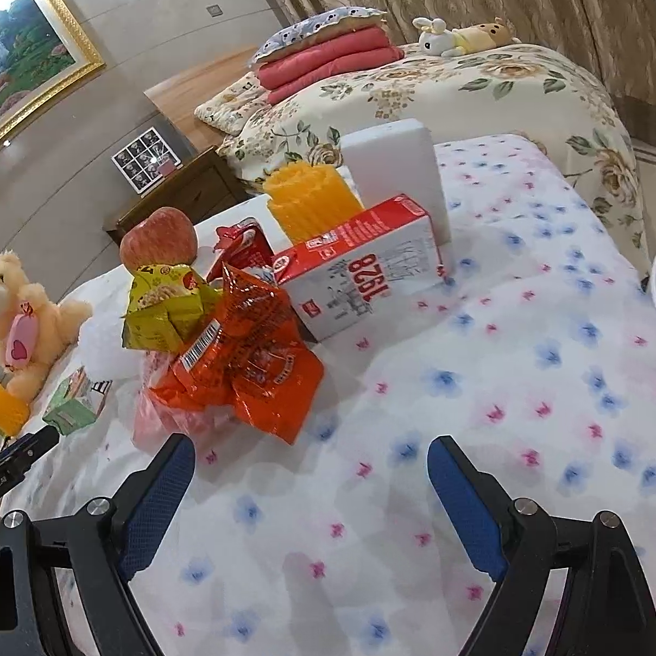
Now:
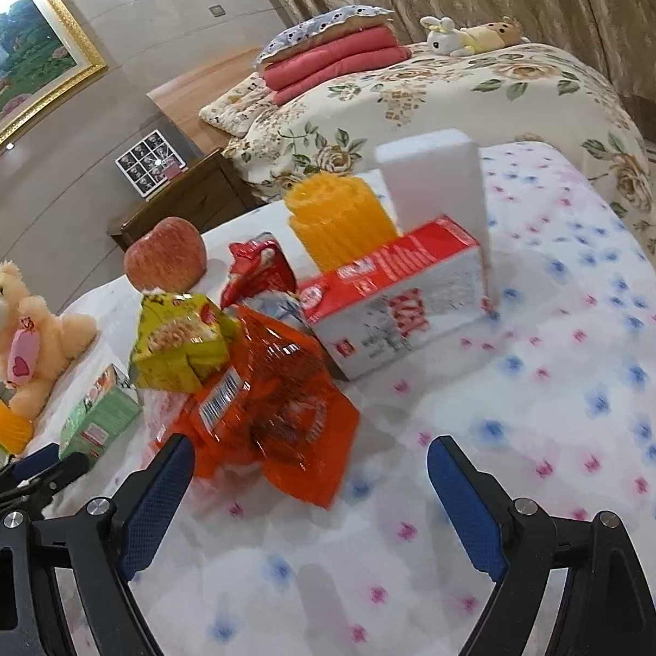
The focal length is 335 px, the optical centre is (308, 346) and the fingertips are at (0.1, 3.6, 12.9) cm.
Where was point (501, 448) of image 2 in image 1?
[453, 395]
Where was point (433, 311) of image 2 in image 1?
[391, 277]
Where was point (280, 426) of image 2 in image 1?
[252, 370]
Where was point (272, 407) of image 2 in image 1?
[245, 352]
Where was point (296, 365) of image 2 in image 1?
[267, 310]
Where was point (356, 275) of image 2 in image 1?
[321, 245]
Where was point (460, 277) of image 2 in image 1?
[413, 244]
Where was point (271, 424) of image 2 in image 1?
[243, 368]
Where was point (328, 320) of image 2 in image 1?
[295, 281]
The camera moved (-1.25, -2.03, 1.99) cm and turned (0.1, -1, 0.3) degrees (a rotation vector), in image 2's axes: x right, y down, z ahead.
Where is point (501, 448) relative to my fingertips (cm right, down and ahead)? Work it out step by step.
Same point in image 1: (453, 395)
Lens distortion: too large to triangulate
Estimated depth ≈ 11.4 cm
Right of the camera ≈ 7.7 cm
Down from the camera ≈ 4.1 cm
From the fingertips = (right, down, depth) - fingertips = (7.7, 4.1, 11.4) - (0.1, 3.6, 12.9) = (7.6, 0.5, -1.5) cm
Is that point where the fingertips would close? no
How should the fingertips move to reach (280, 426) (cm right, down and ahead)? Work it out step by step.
Same point in image 1: (252, 370)
Lens distortion: small
With the camera's turn undone = (252, 370) rotated by (-0.1, 1, -0.3) degrees = (258, 371)
Parallax in y = 371 - 426 = -55 px
Pixels from centre = 371 - 346 = 25 px
Depth = (focal length × move down - pixels from centre × move ahead) / parallax = (335 × (-2.03) - 25 × 1.99) / (-55) = (-680.05 - 49.75) / (-55) = -729.8 / (-55) = 13.3 cm
Right of the camera = (x - centre x) × depth / focal length = (280 - 308) × 13.3 / 335 = -1.1 cm
Down from the camera = (y - centre y) × depth / focal length = (426 - 346) × 13.3 / 335 = 3.2 cm
From the fingertips = (right, down, depth) - fingertips = (-1.1, 3.2, 13.3) - (0.1, 3.6, 12.9) = (-1.2, -0.4, 0.4) cm
Is that point where the fingertips would close? yes
